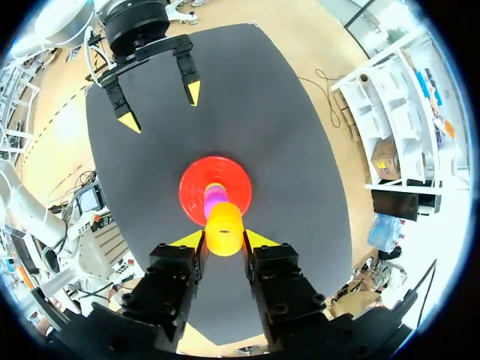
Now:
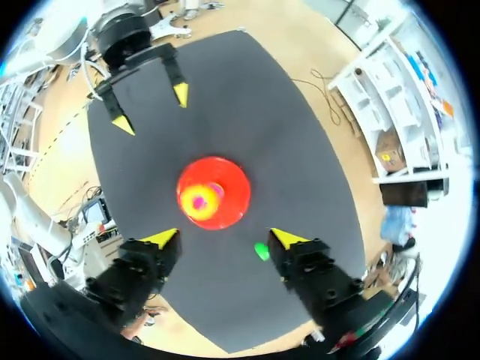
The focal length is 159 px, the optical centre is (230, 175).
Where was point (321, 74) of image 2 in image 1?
[325, 75]
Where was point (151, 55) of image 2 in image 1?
[165, 46]
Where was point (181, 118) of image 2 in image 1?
[188, 114]
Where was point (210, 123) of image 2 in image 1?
[216, 120]
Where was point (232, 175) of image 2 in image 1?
[235, 175]
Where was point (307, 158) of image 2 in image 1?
[308, 164]
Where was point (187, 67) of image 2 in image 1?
[195, 59]
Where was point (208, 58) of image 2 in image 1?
[219, 51]
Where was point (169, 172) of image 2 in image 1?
[172, 168]
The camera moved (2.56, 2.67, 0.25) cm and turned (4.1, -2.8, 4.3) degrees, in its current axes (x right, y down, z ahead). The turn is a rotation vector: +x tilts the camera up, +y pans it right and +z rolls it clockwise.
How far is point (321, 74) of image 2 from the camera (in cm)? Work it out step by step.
Match in image 1: (325, 75)
Lens distortion: too large to triangulate
Depth: about 119.6 cm
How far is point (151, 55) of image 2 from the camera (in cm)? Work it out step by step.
Match in image 1: (165, 46)
Lens distortion: too large to triangulate
Depth: about 16.3 cm
